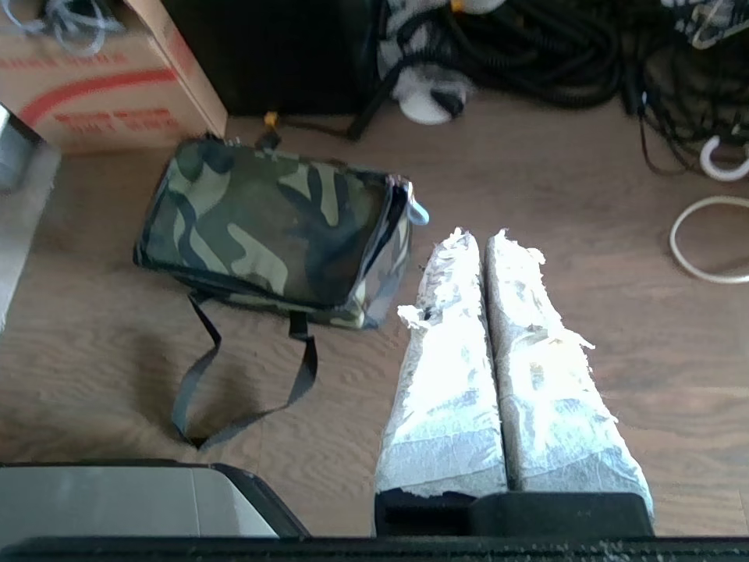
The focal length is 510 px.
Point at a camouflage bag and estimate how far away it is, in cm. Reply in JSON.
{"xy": [277, 229], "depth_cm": 63.0}
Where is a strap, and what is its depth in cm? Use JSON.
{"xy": [305, 379], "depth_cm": 66.5}
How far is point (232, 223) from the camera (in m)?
0.636
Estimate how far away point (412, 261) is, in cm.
78.5
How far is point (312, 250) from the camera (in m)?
0.619
